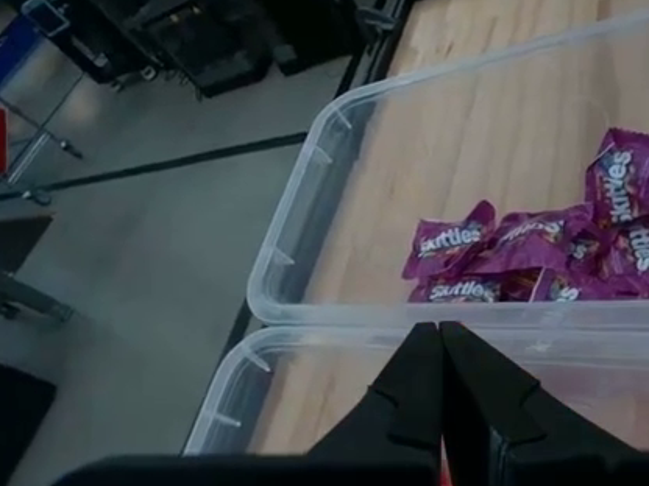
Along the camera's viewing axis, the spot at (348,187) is 0.555 m out.
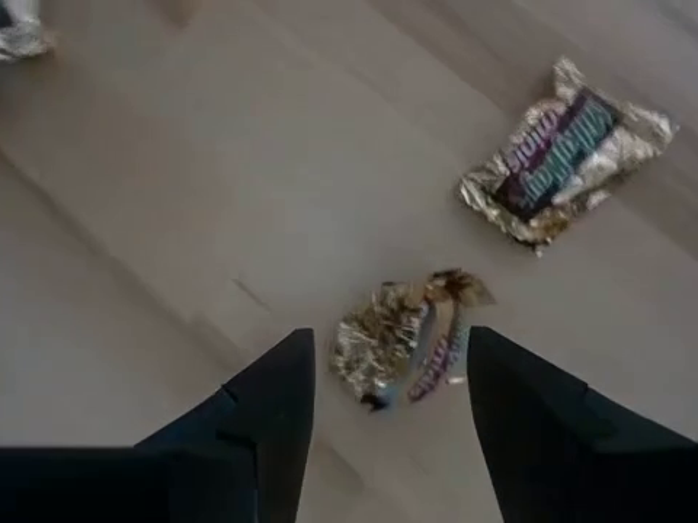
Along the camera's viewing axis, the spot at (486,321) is 0.140 m out.
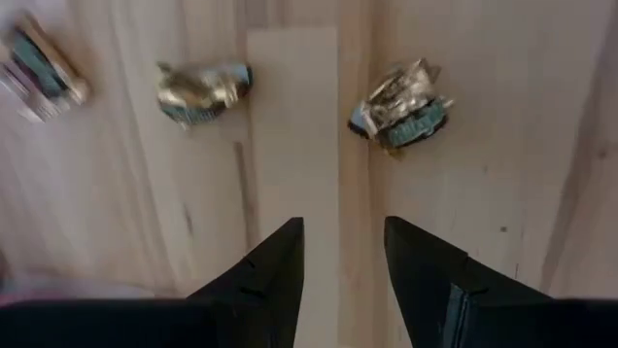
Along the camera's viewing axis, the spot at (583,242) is 0.131 m out.
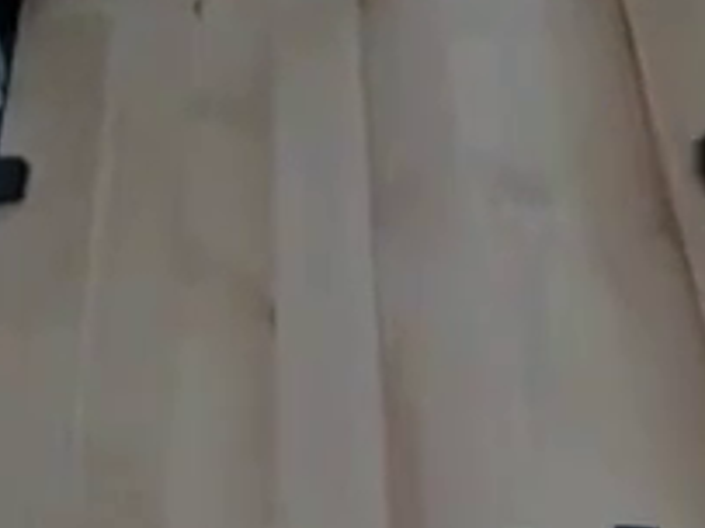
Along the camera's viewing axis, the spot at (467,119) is 0.562 m out.
